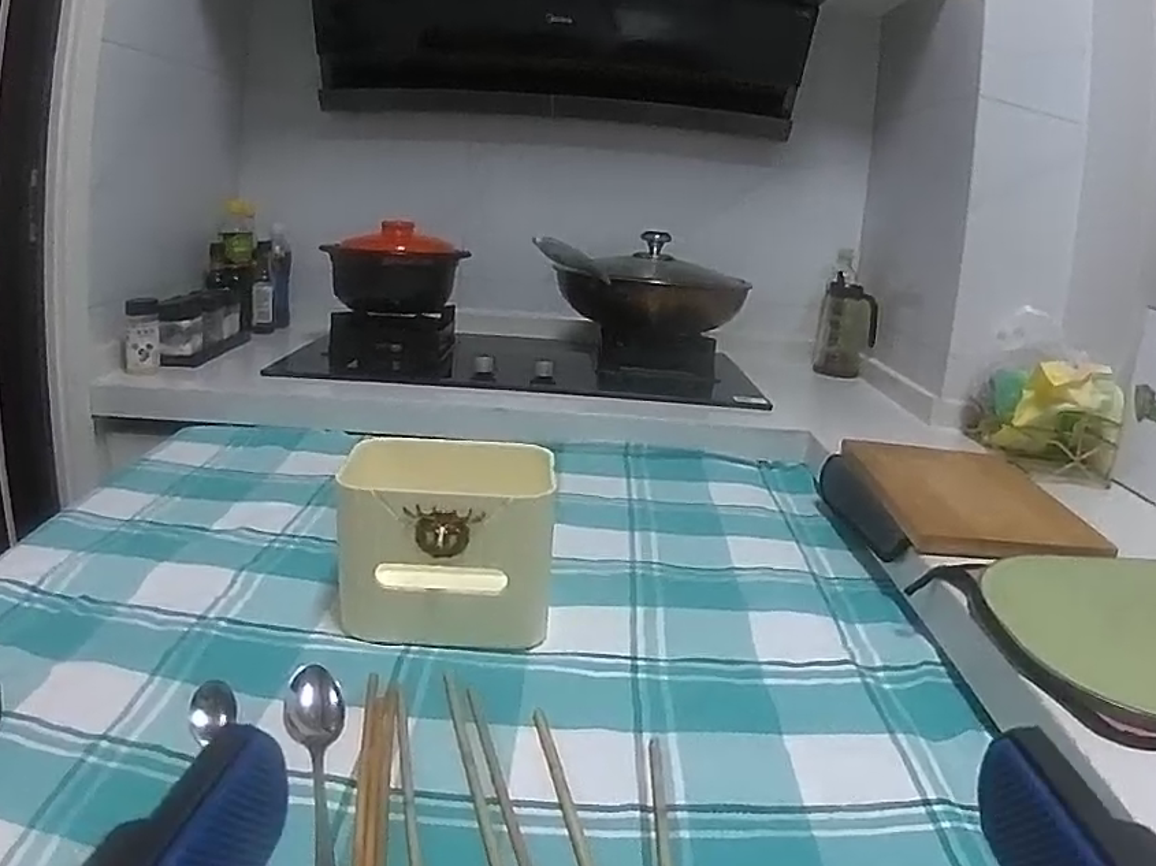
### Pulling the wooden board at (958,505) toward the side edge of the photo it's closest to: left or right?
right

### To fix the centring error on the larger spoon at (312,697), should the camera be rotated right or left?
left

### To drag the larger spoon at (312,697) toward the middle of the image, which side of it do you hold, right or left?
right

